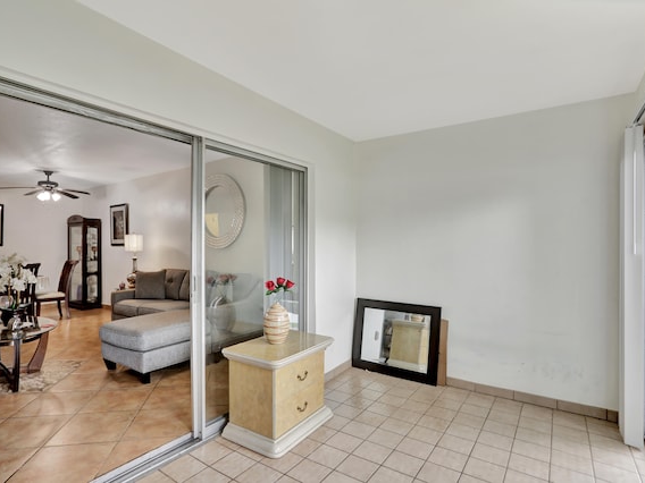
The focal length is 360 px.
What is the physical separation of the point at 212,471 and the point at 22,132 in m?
3.62

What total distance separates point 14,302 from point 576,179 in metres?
5.00

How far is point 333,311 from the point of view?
143 inches

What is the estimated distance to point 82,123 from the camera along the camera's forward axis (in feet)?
11.0

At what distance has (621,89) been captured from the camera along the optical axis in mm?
2627

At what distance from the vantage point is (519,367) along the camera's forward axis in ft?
10.2

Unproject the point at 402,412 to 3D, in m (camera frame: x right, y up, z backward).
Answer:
(0.63, -1.35, -2.88)

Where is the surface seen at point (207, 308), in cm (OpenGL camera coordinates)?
(-80, -47, -250)

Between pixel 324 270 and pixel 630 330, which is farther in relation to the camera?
pixel 324 270

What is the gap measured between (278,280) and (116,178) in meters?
4.83

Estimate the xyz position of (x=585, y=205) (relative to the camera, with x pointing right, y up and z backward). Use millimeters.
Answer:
(2038, 277, -2848)

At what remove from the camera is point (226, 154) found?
2.63 metres

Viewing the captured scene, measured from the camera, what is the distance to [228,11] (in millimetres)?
1771

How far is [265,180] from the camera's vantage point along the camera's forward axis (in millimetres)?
3043

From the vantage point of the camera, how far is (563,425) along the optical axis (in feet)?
8.80

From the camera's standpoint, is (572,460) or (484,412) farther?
(484,412)

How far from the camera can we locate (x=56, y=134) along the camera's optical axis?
11.9ft

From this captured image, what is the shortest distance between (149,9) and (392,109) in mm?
1934

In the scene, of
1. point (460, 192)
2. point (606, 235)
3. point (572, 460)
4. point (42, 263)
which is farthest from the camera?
point (42, 263)

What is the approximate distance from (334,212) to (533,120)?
74.2 inches

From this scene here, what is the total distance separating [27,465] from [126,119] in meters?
2.11

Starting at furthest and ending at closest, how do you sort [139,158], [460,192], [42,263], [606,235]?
[42,263], [139,158], [460,192], [606,235]

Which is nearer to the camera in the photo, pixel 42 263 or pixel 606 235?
pixel 606 235
